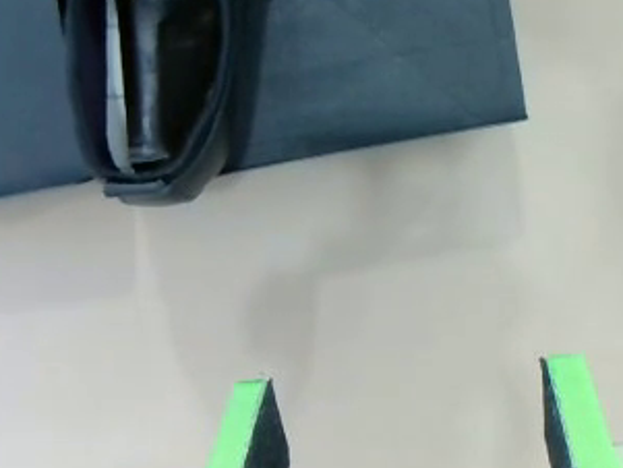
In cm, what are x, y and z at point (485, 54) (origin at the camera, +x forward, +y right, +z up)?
(35.5, 8.4, 8.8)

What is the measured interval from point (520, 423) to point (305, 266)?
0.515 feet

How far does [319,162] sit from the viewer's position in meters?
0.43

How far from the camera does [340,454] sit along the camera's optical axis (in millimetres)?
434

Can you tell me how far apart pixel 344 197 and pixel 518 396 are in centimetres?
15.5

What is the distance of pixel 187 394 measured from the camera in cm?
44.1

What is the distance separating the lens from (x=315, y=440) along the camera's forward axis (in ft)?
1.43

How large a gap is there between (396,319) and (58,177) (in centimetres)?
20.3

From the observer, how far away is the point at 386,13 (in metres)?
0.35

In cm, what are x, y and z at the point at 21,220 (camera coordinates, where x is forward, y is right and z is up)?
(44.8, -18.1, 0.7)

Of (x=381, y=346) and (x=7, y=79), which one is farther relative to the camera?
(x=381, y=346)

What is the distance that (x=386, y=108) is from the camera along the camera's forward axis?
36.4cm

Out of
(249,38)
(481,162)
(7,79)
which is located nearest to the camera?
(249,38)

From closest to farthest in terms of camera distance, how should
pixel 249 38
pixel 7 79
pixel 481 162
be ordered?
pixel 249 38 < pixel 7 79 < pixel 481 162

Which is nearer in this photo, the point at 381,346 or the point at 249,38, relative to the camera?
the point at 249,38

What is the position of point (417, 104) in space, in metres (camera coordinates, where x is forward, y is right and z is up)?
(0.363, 0.051, 0.063)

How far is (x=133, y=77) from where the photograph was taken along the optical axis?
0.33 m

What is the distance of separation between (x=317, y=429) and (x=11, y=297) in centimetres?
20.6

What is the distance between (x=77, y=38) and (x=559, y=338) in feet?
1.01

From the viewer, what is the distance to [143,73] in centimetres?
32.8

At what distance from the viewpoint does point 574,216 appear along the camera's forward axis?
419mm
